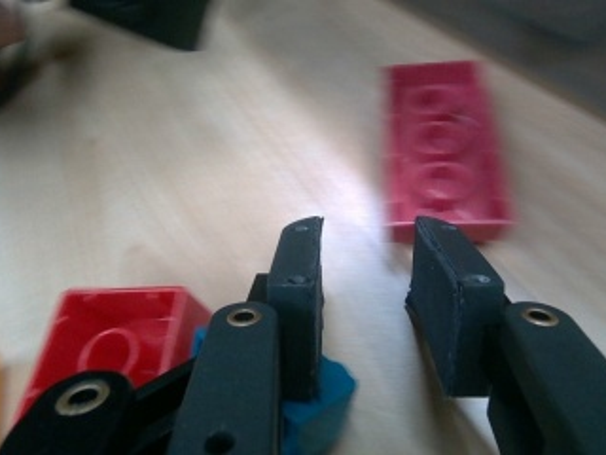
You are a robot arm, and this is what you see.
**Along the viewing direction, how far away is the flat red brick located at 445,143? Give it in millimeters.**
around 125 millimeters

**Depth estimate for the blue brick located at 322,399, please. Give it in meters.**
around 0.074 meters

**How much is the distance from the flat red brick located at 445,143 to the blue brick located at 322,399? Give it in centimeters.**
around 8.7 centimeters

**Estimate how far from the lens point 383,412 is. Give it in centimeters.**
around 9.6 centimeters

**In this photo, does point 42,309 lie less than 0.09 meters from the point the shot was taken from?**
no

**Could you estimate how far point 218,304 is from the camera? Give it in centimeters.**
around 12.0 centimeters

